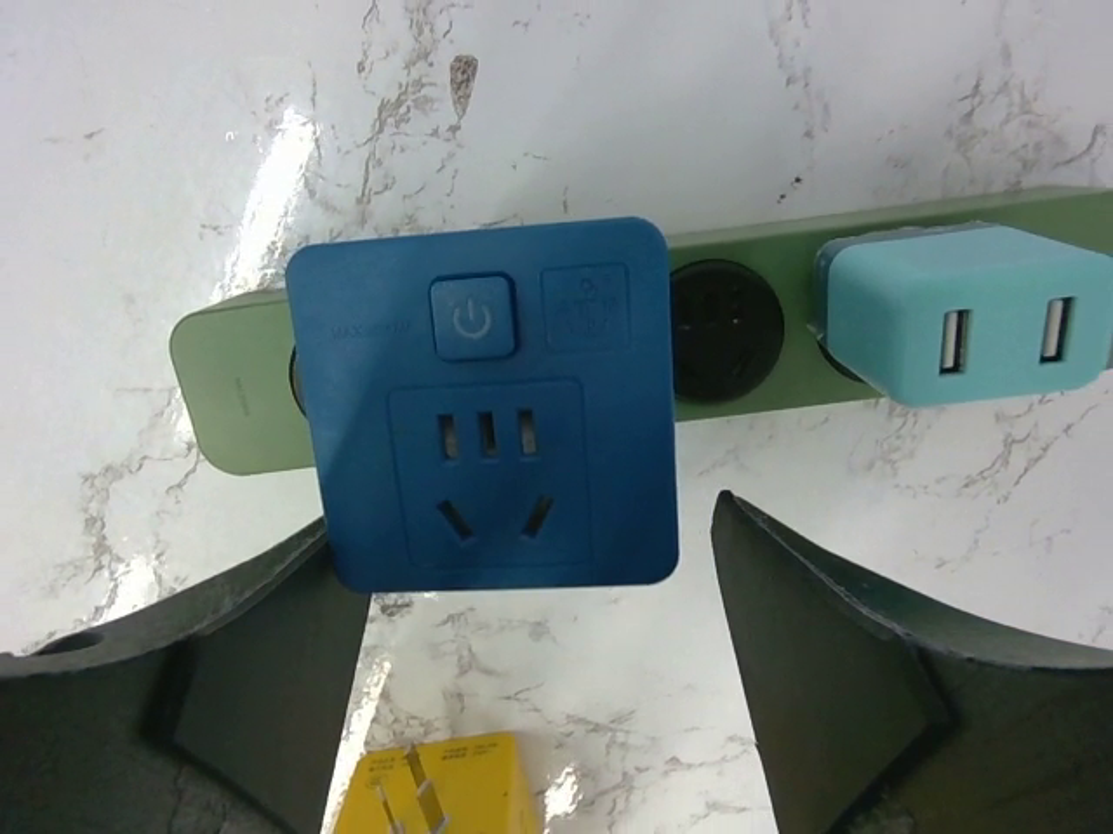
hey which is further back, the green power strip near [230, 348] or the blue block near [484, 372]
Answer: The green power strip is the more distant one.
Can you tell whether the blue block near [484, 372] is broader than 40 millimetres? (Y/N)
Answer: Y.
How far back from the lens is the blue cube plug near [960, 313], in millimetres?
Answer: 122 millimetres.
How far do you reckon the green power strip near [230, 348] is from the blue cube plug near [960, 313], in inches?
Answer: Roughly 6.5 inches.
